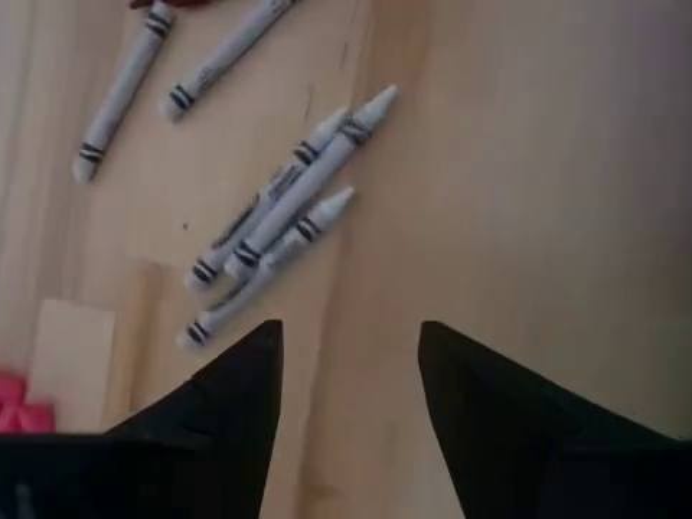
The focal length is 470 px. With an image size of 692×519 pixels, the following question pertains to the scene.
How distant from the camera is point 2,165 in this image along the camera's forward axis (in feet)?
0.686

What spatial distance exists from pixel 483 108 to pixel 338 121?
0.169 feet

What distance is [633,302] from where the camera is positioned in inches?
6.21

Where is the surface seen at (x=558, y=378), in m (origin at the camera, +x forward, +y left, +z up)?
(0.162, -0.071, -0.040)

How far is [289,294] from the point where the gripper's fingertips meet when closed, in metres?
0.075

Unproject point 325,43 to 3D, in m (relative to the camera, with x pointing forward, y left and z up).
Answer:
(0.179, 0.008, 0.083)

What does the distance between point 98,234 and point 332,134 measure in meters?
0.112

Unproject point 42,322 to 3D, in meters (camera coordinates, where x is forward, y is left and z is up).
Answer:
(0.204, 0.139, -0.029)

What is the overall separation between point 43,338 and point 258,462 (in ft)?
0.578

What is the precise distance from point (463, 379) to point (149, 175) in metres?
0.162

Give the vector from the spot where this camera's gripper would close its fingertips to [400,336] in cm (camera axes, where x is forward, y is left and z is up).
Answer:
(6.2, -1.7, -0.8)

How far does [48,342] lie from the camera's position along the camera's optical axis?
0.665ft

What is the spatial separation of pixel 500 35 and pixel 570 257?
8.0cm

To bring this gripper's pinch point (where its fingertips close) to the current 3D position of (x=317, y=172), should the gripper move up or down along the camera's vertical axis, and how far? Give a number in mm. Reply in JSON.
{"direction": "up", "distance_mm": 52}

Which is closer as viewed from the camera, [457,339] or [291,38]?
[457,339]

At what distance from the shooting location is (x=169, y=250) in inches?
7.53

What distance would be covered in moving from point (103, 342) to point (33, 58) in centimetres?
13.6

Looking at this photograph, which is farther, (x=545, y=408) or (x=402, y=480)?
(x=402, y=480)

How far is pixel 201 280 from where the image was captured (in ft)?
0.599

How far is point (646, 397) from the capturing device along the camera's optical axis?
157 mm

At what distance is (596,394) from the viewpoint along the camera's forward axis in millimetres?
160

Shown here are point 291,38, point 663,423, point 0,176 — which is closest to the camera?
point 663,423

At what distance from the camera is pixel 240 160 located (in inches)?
7.31

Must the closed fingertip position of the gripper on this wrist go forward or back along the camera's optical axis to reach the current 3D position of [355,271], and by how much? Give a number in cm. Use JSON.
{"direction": "forward", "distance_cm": 6.6}

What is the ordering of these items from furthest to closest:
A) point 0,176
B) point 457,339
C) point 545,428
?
1. point 0,176
2. point 457,339
3. point 545,428

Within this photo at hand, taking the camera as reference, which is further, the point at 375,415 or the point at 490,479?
the point at 375,415

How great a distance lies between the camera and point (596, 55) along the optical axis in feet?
0.528
